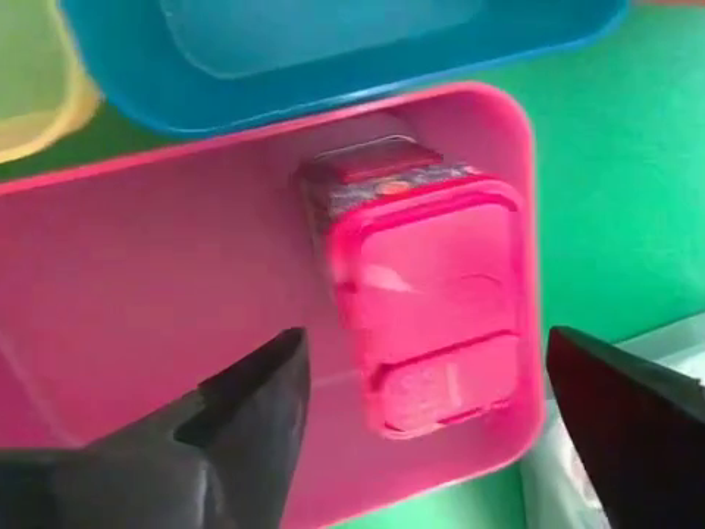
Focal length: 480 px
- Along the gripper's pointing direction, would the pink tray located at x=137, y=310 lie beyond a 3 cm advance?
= yes
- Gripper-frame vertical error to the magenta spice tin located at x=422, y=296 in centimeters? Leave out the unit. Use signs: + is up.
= +1.2
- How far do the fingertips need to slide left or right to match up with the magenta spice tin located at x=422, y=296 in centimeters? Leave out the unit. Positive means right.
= -0.4
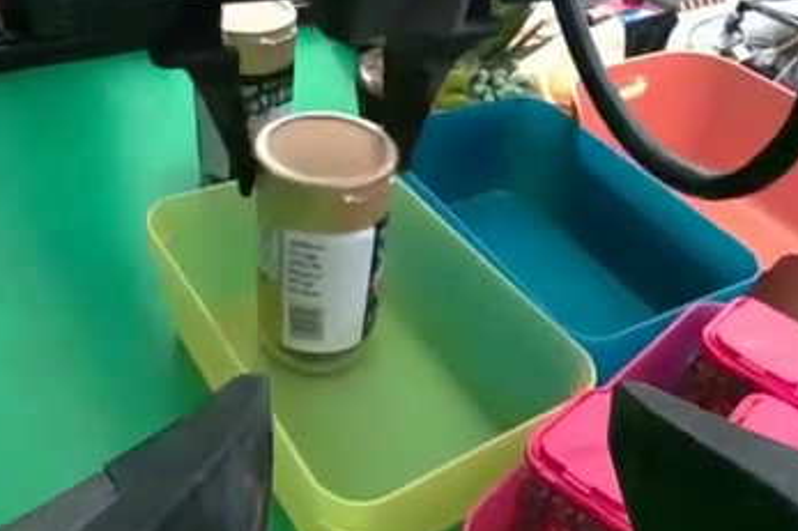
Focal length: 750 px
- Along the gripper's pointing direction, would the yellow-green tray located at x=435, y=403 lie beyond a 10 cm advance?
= yes
